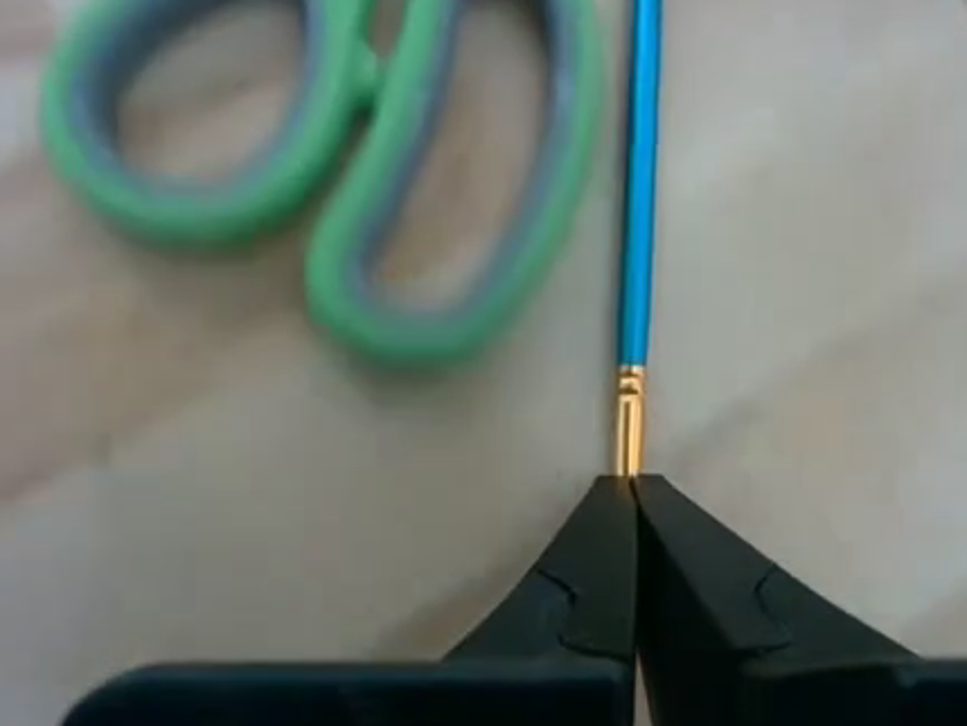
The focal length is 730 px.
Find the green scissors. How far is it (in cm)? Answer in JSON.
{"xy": [174, 213], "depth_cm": 10.2}
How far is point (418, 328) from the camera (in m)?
0.11
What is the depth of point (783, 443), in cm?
11.8
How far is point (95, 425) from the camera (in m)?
0.10
